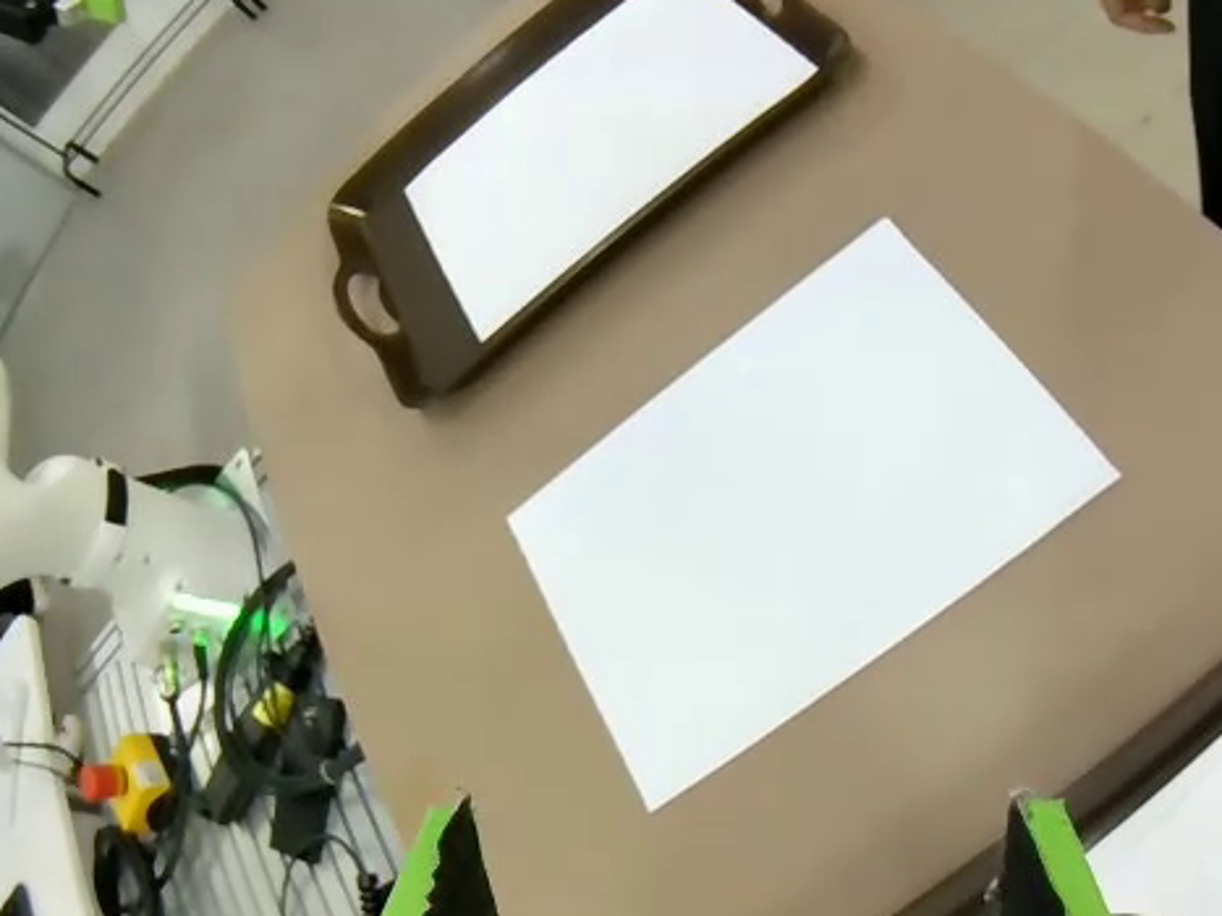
**Question:** Should a centred tool travel away from or towards the left side of the frame to grab the paper located at 859,456?
[A] away from [B] towards
**Answer:** [A] away from

**Question:** Should the camera swing right or left to bring the paper located at 859,456 toward the centre of the view?
[A] right [B] left
**Answer:** [A] right

